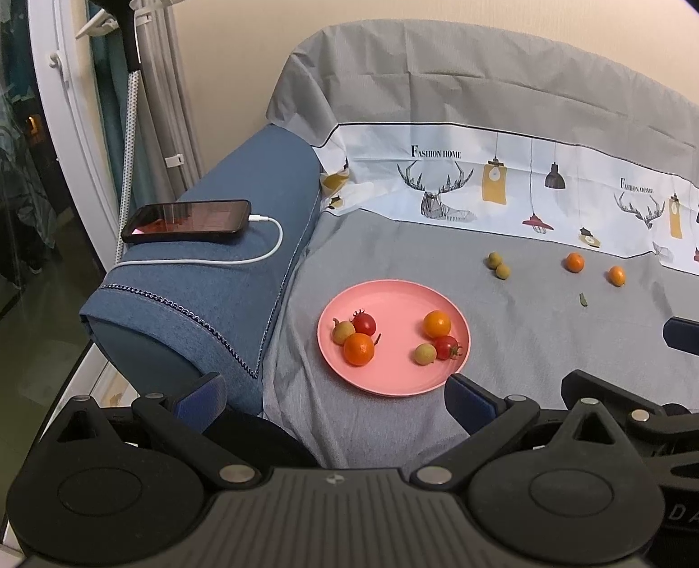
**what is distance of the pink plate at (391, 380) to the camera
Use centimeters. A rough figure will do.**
39

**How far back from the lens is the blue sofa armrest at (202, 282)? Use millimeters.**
314

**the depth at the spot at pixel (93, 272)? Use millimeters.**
929

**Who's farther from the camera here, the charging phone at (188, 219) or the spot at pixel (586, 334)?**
spot at pixel (586, 334)

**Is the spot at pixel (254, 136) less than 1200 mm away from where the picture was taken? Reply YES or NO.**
YES

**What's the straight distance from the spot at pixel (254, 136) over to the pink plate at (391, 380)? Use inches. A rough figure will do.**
24

